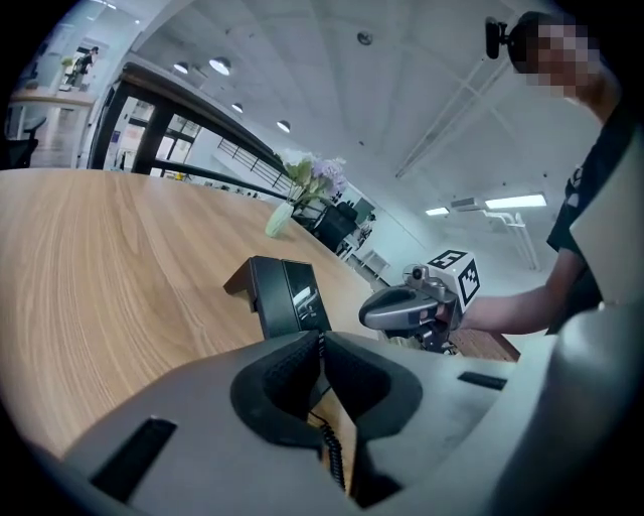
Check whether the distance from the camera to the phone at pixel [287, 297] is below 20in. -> yes
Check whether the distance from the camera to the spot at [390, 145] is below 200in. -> yes
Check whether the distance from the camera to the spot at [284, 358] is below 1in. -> no
